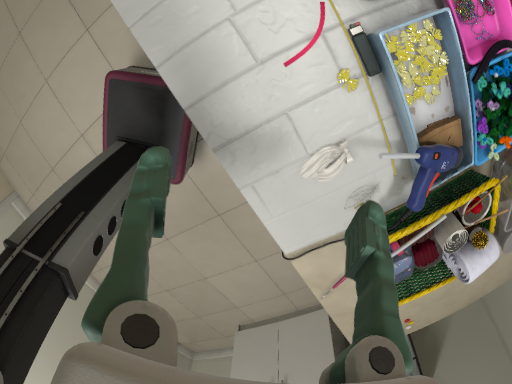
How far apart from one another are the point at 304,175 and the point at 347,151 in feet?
0.253

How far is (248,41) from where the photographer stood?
0.300 metres

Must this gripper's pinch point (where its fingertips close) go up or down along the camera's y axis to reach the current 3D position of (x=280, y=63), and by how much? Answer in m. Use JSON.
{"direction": "up", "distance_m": 0.175}

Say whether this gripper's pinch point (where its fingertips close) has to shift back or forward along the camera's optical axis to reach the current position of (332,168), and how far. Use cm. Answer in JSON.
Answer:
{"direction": "forward", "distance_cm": 24.6}

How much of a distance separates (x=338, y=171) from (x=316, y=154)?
46 mm

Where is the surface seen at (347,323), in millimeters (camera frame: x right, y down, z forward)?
(264, 379, 640)

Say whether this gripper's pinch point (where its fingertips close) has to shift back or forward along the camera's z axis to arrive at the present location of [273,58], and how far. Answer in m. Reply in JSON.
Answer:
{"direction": "forward", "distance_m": 0.176}

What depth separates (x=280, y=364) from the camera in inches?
58.24

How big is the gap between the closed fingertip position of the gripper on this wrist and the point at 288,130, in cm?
24.9

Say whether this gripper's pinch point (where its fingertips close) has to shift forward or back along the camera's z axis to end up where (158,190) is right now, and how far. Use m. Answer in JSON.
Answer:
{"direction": "back", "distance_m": 0.039}

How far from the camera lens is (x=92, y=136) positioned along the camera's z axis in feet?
3.813

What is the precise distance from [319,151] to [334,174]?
46 millimetres

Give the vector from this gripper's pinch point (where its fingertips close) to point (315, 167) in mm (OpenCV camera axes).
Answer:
(86, -40, 250)

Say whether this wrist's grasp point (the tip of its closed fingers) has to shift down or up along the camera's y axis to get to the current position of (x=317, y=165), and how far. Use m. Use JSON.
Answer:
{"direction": "up", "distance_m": 0.043}

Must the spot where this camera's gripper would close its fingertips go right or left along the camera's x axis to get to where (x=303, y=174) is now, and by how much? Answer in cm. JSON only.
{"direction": "right", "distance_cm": 6.9}

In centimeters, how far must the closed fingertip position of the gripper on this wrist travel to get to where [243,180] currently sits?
27.6

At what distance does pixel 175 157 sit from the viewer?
950mm

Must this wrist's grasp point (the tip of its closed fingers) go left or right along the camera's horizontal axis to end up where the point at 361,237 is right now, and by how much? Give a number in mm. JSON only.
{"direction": "right", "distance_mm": 44}

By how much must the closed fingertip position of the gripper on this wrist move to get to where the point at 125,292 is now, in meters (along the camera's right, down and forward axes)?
(-0.040, 0.024, -0.078)

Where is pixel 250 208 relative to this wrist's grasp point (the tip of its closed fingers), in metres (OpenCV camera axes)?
(-0.034, 0.085, 1.216)
